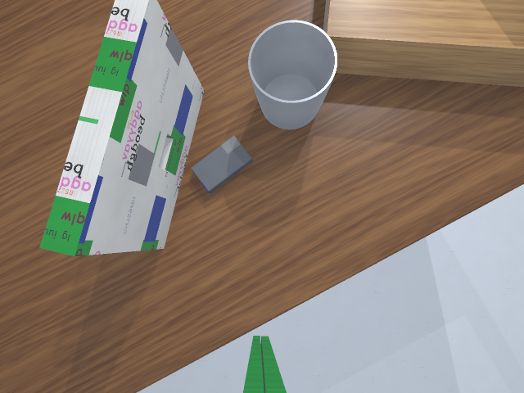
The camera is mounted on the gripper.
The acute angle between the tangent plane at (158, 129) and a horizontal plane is 90 degrees.
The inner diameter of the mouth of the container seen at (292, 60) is 0.075 m.
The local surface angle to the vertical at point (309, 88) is 89 degrees.
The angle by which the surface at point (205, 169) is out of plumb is 90 degrees.
